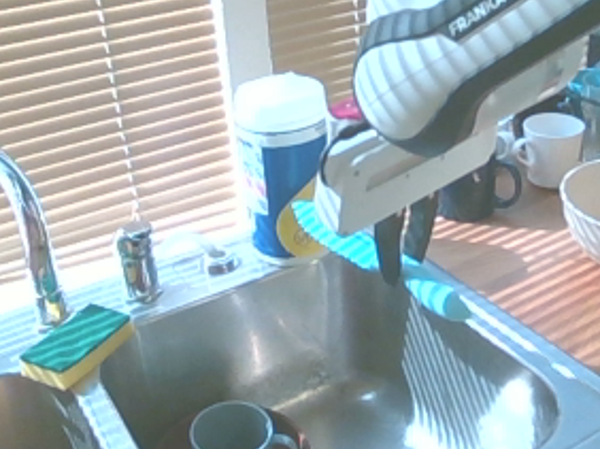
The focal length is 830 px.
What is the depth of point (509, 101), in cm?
56.2
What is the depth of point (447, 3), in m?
0.499
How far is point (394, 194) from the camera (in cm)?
72.0
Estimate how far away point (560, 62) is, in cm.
58.3
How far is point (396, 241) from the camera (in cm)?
76.5
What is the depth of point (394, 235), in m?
0.762
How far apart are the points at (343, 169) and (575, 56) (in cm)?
19.9
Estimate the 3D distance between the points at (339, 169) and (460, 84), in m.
0.192
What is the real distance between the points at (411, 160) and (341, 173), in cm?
8.0
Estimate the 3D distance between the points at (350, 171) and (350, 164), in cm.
0.5
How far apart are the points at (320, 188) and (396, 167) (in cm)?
6.9
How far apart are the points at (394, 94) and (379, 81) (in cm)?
1.4
